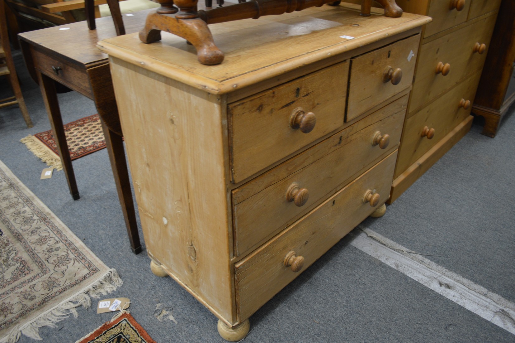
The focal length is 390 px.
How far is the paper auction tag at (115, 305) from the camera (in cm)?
132.0
